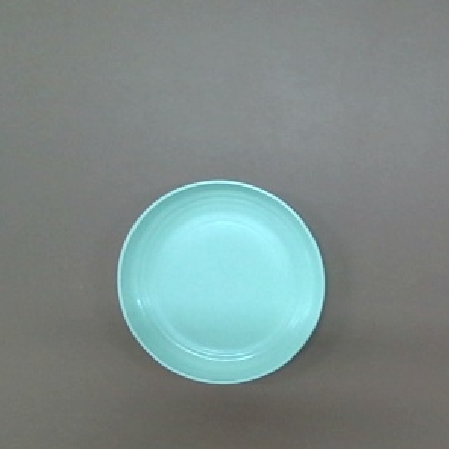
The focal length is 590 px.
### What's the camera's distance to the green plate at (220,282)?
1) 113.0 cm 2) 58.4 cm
2

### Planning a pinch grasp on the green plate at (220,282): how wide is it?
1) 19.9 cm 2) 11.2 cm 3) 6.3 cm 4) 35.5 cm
1

